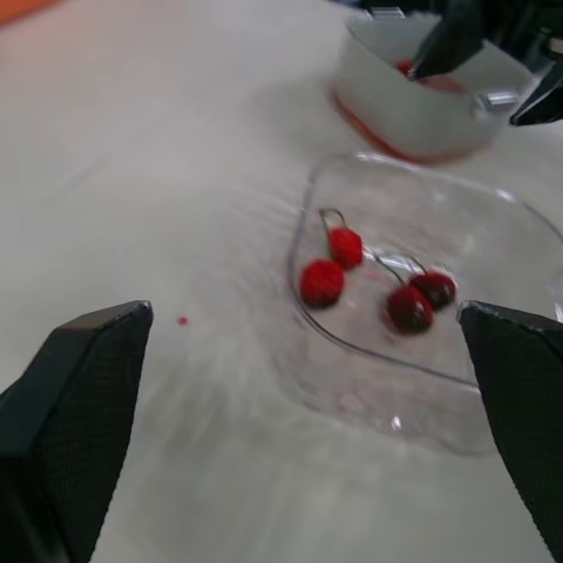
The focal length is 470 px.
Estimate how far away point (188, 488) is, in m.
0.209
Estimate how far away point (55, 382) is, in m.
0.063
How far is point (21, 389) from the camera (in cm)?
6.2
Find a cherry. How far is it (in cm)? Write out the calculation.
Position in the image: (324, 278)
Opposite edges: (321, 259), (321, 307)
Size in the image = 307 - 259 = 48 px
Actual size: about 3.0 cm
Depth = focal length * actual size / size in the image = 470 * 3.0 / 48 = 29.4 cm
